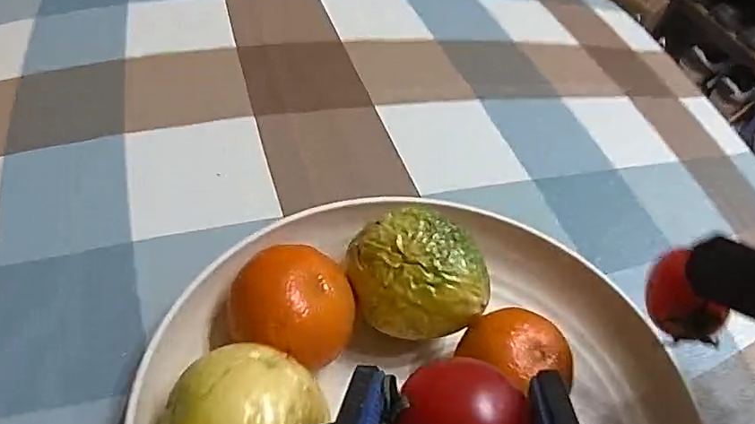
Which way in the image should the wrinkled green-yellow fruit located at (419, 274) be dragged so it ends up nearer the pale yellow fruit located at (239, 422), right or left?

left

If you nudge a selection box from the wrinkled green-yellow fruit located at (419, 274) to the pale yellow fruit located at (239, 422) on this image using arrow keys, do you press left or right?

left

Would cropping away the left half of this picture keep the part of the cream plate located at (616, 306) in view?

yes

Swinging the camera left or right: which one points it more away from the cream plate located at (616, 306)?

left

